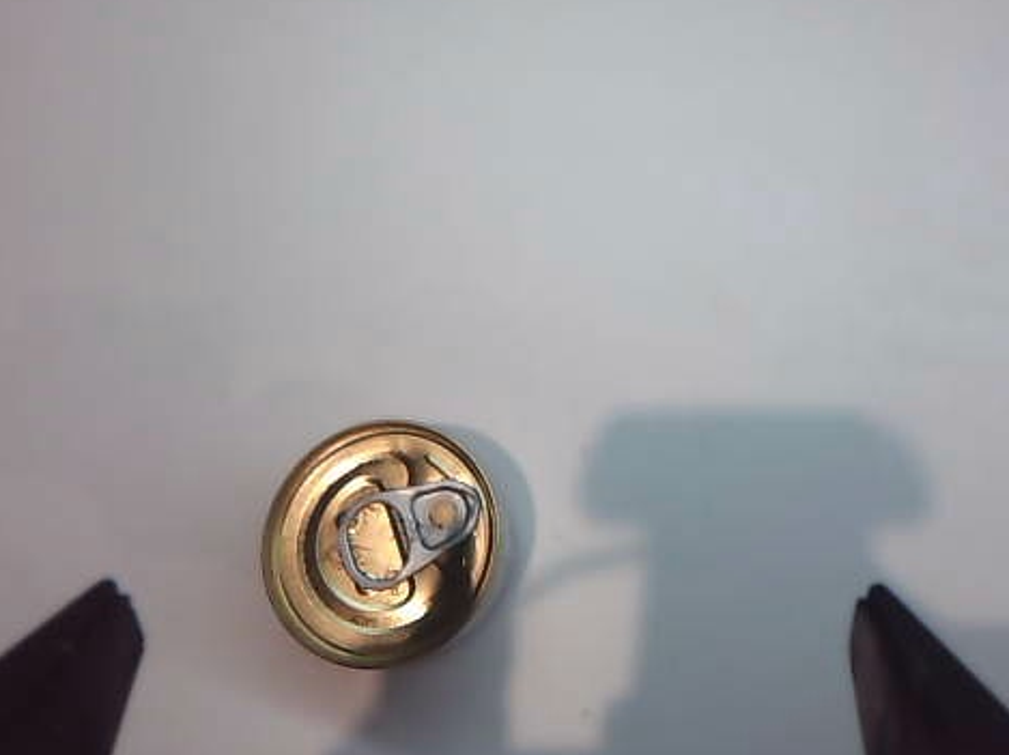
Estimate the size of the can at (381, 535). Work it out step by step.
Real size ≈ 5.3 cm
Edges: (381, 422), (381, 665)
Apparent size = 665 - 422 = 243 px
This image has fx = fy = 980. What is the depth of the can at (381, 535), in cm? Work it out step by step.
Distance = focal length × real size / apparent size = 980 × 5.3 / 243 = 21.4 cm
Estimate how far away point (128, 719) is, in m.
0.24
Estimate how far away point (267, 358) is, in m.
0.28
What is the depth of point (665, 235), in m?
0.28
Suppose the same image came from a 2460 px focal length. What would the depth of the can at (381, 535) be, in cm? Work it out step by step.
Distance = focal length × real size / apparent size = 2460 × 5.3 / 243 = 53.7 cm
